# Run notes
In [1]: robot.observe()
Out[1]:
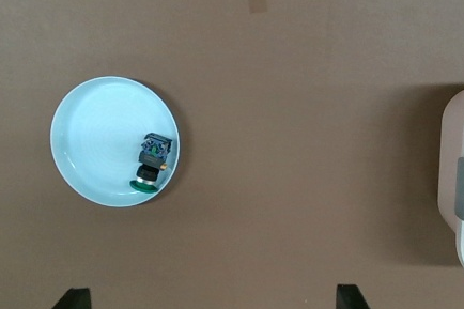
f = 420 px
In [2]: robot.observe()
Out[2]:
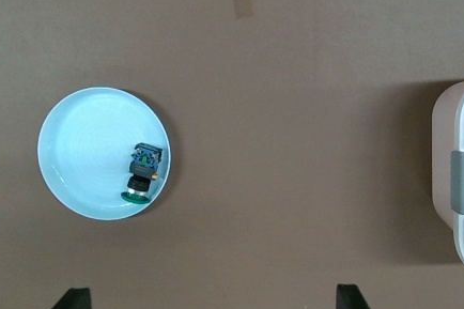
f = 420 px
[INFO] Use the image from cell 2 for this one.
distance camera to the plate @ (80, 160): 58.2 cm
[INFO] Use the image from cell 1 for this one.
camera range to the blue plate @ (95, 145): 59.3 cm
